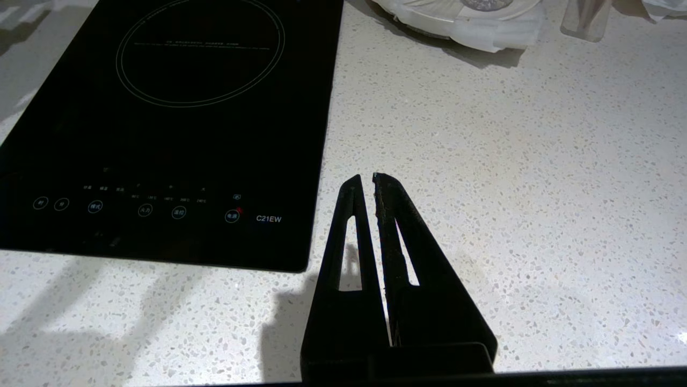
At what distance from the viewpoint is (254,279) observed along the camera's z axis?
10.65 inches

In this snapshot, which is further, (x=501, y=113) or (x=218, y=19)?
(x=218, y=19)

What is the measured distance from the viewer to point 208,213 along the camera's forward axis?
0.29 meters

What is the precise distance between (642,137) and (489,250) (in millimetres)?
206

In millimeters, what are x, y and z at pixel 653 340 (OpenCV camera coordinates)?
(220, 104, 249)

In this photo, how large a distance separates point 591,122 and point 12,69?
2.045 feet

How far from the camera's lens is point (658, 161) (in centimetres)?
32.2

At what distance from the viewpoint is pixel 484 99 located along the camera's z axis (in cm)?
35.9

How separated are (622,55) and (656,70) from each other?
0.04 m

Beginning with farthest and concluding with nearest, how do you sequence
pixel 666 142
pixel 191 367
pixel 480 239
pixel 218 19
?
pixel 218 19
pixel 666 142
pixel 480 239
pixel 191 367

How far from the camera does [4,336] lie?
0.828 ft

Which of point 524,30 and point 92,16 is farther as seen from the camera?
point 92,16

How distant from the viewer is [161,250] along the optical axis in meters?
0.28

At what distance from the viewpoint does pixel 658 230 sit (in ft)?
0.95

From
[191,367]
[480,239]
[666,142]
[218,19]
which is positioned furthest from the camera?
[218,19]

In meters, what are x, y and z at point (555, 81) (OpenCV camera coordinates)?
(0.223, -0.122, 0.370)

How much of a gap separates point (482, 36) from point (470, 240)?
0.692 feet

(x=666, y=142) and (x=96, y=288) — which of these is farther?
(x=666, y=142)

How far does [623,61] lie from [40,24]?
2.252 ft

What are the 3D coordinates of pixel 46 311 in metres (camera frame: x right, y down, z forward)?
(-0.230, 0.088, 0.260)

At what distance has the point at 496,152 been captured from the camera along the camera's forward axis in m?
0.33

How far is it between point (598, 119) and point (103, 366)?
18.89 inches

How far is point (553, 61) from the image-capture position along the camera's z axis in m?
0.39
